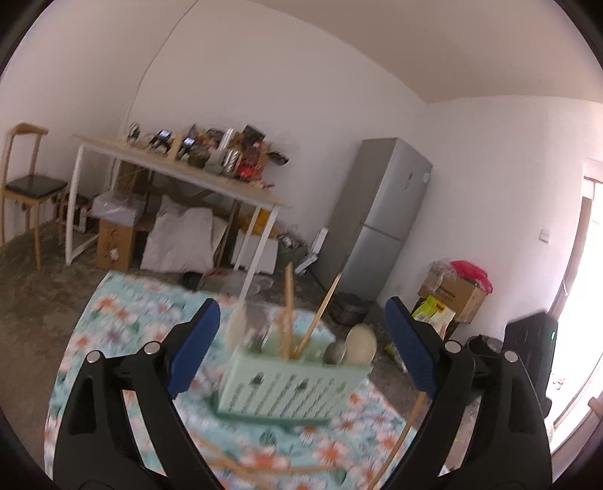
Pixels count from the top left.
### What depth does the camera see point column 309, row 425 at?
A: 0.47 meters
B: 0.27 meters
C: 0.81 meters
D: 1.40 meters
B

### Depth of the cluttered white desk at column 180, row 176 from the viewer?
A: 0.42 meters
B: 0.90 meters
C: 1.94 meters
B

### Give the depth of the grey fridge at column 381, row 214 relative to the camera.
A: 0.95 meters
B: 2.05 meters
B

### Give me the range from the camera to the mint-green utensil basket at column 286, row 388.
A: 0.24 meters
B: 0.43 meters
A

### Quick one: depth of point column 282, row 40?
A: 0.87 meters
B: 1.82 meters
B

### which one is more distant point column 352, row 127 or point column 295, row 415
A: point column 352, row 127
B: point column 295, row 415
A

